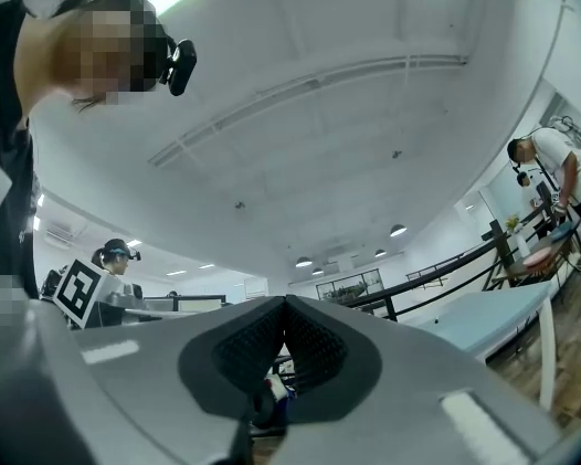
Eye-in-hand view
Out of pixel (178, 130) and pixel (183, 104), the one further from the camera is pixel (178, 130).
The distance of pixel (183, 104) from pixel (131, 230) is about 2.00 meters.
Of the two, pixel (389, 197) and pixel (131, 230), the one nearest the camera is pixel (131, 230).
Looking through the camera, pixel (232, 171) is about 3.14 meters away.
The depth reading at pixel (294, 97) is 1.82 meters.
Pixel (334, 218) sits 5.58 meters from the camera.
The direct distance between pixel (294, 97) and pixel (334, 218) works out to 4.23 meters.
